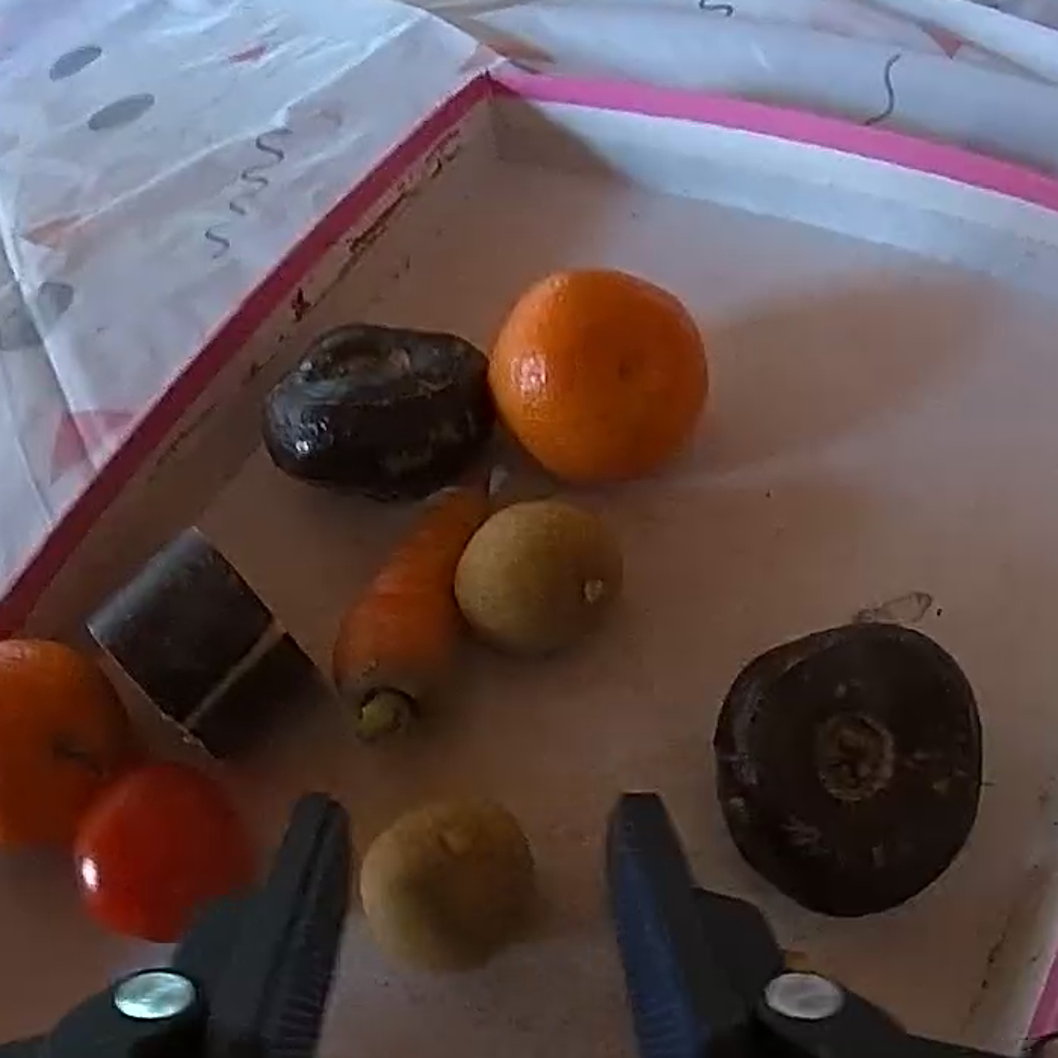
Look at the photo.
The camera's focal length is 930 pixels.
Question: When the small yellow fruit at [541, 570] is pulled away from the red tomato at [163, 842], which side of the small yellow fruit at [541, 570] goes last, left or right?
Answer: Left

Question: If the arm must stay on the far side of the small yellow fruit at [541, 570] from the red tomato at [163, 842], which side of the small yellow fruit at [541, 570] should it be on, left or right?
Answer: Right

